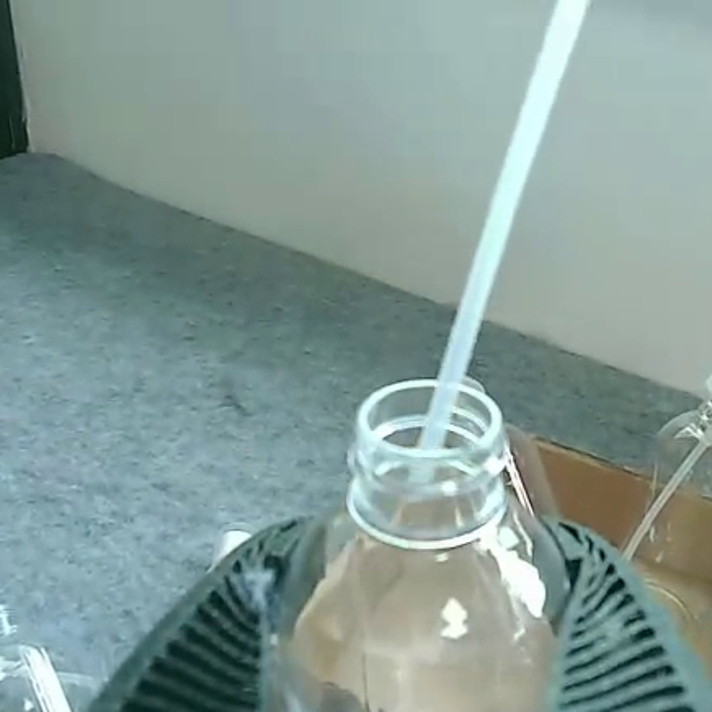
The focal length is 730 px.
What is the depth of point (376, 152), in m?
0.52
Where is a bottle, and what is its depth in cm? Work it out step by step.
Position in the image: (425, 596)
Endpoints: (284, 582), (565, 582)
Apparent size = 565 - 284 = 281 px
True size ≈ 4.0 cm
Distance from the camera = focal length · true size / apparent size = 730 · 4.0 / 281 = 10.4 cm
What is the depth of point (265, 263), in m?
0.55
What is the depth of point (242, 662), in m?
0.09
